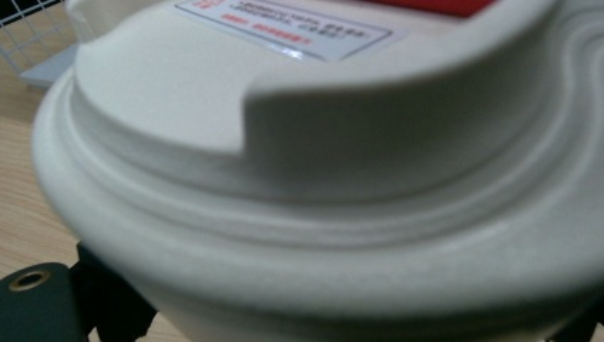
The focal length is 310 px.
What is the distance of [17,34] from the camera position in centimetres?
46.7

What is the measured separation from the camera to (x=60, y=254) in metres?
0.197

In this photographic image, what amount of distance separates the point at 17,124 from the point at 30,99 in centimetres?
4.8

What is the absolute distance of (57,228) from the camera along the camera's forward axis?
0.210m

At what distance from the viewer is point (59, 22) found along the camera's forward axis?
49.3 cm

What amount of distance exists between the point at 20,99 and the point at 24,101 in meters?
0.012

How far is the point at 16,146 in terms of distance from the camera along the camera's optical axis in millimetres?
278

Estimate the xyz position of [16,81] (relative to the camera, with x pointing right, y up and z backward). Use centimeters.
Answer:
(-33.7, 10.5, -36.4)

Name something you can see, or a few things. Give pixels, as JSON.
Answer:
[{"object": "printed label", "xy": [285, 27]}]

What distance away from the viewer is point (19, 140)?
0.284 metres

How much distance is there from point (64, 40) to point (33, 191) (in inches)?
12.23

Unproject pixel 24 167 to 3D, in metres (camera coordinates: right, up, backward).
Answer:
(-0.231, 0.003, -0.257)

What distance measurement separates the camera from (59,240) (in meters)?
0.204

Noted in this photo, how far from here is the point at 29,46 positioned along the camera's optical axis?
1.421 feet
